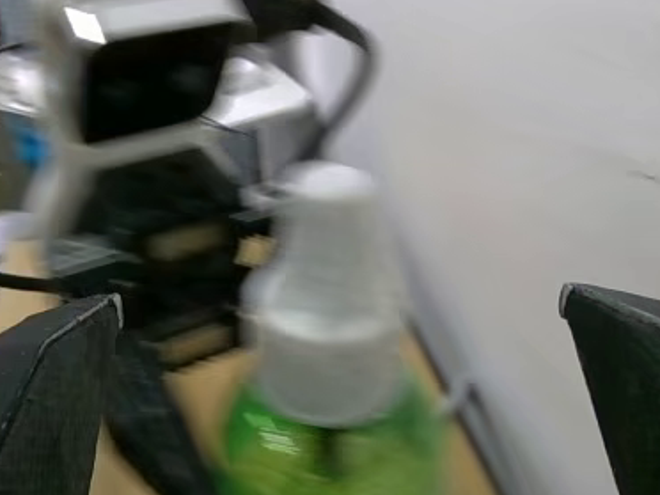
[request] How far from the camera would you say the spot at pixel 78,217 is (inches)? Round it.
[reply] 8 in.
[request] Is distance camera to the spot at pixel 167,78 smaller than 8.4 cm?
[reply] No.
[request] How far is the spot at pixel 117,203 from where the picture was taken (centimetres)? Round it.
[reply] 19 cm.
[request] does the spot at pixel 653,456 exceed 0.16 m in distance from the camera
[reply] No.
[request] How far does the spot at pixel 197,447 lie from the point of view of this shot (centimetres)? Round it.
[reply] 15 cm.
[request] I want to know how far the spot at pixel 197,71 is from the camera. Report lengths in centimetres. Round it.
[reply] 17 cm.
